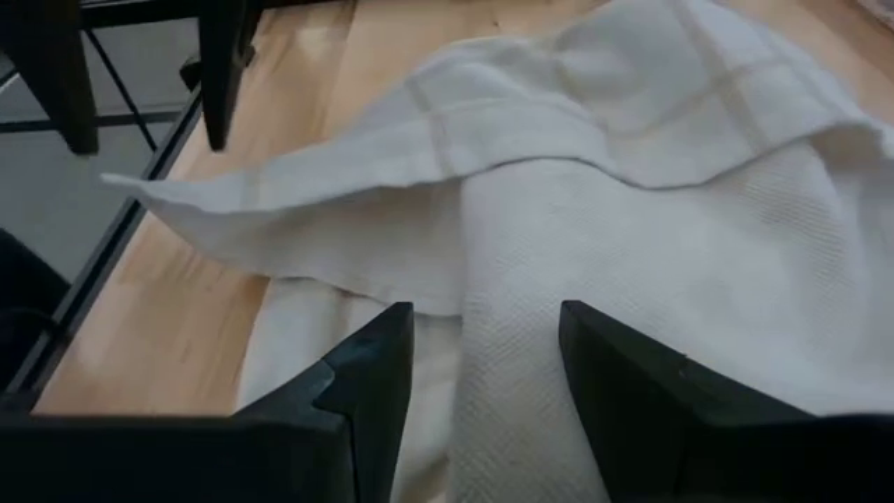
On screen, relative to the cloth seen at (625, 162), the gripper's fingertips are lower.
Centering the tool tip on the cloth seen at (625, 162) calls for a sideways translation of 0.06 metres right.
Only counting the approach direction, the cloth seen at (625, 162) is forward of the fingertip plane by 0.08 metres.
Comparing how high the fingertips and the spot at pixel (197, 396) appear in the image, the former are higher.
